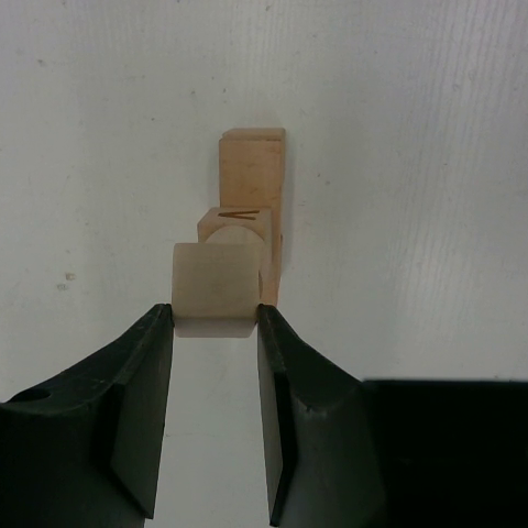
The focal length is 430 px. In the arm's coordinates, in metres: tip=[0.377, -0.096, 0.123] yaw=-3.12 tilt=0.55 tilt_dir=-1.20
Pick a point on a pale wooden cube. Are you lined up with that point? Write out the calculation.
Pale wooden cube: pixel (218, 288)
Spot straight below the gripper: (214, 332)
Offset right in the picture ≈ 0.000 m
Offset up in the picture ≈ 0.014 m
Picture right, in the arm's axes = (cos(yaw), sin(yaw)) = (cos(-3.12), sin(-3.12)) = (-1.000, -0.022)
Picture up, in the arm's axes = (-sin(yaw), cos(yaw)) = (0.022, -1.000)
Move = offset right × picture right + offset up × picture up = 0.000 × (-1.000, -0.022) + 0.014 × (0.022, -1.000) = (0.000, -0.014) m
Target = tip + move = (0.377, -0.096) + (0.000, -0.014) = (0.377, -0.110) m
Length of the move = √(0.000² + (-0.014)²) = 0.014 m
Lined up (within 0.02 m)? 0.014 < 0.02, so yes
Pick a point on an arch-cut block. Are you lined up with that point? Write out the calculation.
Arch-cut block: pixel (237, 226)
Spot straight below the gripper: (214, 332)
Offset right in the picture ≈ 0.001 m
Offset up in the picture ≈ 0.029 m
Picture right, in the arm's axes = (cos(yaw), sin(yaw)) = (cos(-3.12), sin(-3.12)) = (-1.000, -0.022)
Picture up, in the arm's axes = (-sin(yaw), cos(yaw)) = (0.022, -1.000)
Move = offset right × picture right + offset up × picture up = 0.001 × (-1.000, -0.022) + 0.029 × (0.022, -1.000) = (0.000, -0.029) m
Target = tip + move = (0.377, -0.096) + (0.000, -0.029) = (0.377, -0.125) m
Length of the move = √(0.000² + (-0.029)²) = 0.029 m
Lined up (within 0.02 m)? 0.029 ≥ 0.02, so no
